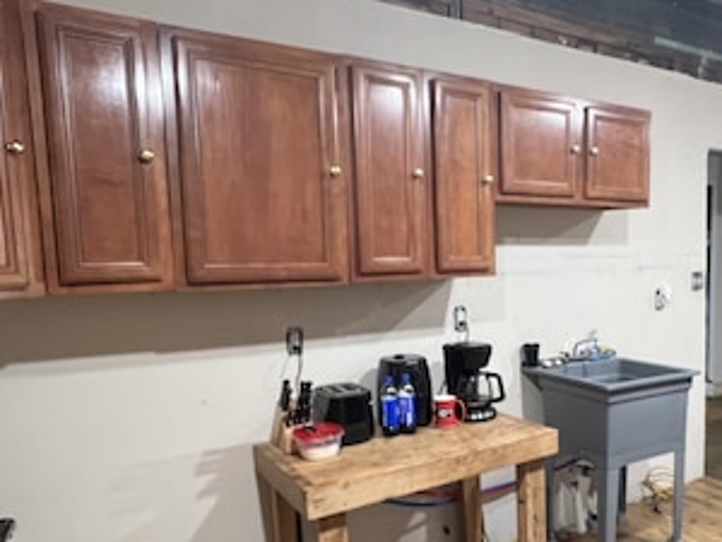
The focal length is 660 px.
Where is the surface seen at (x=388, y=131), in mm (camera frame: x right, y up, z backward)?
(125, 487, -2427)

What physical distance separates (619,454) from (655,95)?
6.38 ft

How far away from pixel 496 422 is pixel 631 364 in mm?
1035

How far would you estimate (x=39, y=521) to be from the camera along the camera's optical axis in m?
2.26

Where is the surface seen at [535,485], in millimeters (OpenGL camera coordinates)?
(659, -812, -2338)

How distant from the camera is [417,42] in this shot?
2.74 meters

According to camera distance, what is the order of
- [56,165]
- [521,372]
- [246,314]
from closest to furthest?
[56,165], [246,314], [521,372]

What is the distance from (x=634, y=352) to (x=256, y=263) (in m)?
2.13

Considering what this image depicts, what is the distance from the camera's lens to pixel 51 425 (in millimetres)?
2293

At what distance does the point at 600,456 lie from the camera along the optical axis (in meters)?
2.57

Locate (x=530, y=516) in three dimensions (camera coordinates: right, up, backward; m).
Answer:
(0.65, -0.94, -2.35)

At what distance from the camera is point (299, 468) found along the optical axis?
2.17m

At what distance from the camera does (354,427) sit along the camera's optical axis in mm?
2375

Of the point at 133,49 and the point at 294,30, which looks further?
the point at 294,30

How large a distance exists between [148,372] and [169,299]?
251mm

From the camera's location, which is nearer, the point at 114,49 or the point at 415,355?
the point at 114,49

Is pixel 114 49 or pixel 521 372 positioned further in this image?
pixel 521 372

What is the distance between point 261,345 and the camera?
2552mm

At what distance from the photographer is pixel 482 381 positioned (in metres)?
2.57

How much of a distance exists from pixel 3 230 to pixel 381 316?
1.27 meters

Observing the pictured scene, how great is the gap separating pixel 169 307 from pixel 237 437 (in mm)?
520

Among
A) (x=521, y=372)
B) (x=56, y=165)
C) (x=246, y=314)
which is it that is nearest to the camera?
(x=56, y=165)

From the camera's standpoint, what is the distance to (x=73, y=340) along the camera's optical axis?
7.63 ft
